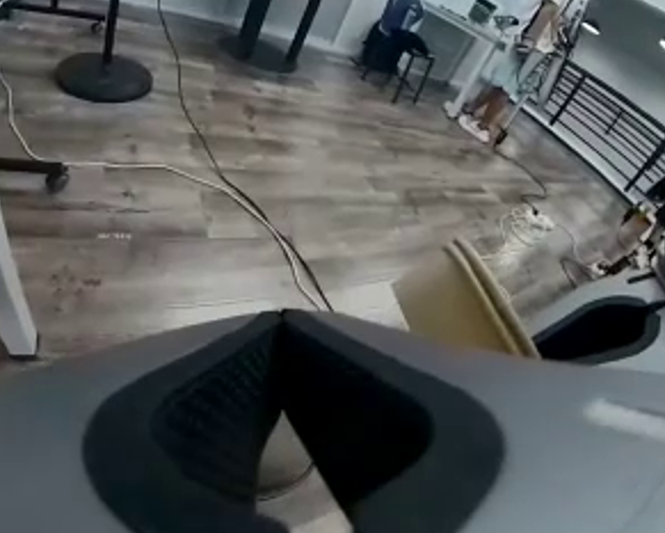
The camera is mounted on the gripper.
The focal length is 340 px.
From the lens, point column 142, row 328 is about 28.0 inches away.
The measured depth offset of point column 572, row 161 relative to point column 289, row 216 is 104.7 inches.
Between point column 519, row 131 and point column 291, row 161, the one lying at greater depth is point column 519, row 131.
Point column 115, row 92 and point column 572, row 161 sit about 186.4 inches from each other.
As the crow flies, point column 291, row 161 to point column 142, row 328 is 34.2 inches.
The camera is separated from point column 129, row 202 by 33.7 inches.
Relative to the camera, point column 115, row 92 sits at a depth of 40.7 inches.
